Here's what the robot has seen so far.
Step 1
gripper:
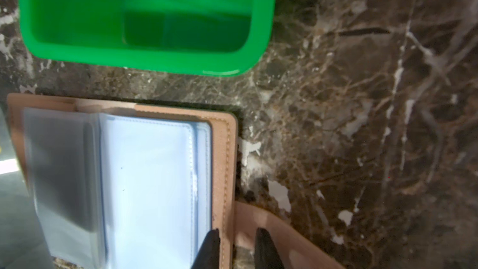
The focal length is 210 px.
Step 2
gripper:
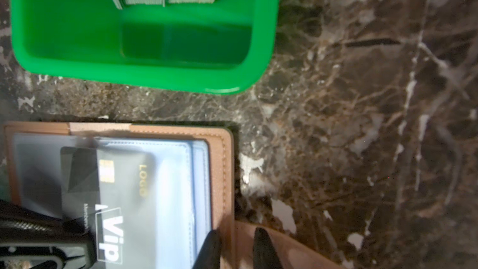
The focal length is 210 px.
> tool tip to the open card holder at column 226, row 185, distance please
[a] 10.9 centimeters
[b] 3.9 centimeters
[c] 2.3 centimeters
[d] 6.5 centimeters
[c] 2.3 centimeters
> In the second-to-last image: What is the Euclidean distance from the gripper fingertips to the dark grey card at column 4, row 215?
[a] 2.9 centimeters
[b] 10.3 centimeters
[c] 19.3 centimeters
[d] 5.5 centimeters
[b] 10.3 centimeters
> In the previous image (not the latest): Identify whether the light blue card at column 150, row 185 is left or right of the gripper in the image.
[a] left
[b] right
[a] left
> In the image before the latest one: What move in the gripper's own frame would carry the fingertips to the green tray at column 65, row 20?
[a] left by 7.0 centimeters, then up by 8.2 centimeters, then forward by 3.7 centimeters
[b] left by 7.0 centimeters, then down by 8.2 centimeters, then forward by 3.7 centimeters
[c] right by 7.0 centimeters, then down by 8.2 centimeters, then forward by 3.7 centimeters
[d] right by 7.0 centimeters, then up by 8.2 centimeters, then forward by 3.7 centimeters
[a] left by 7.0 centimeters, then up by 8.2 centimeters, then forward by 3.7 centimeters
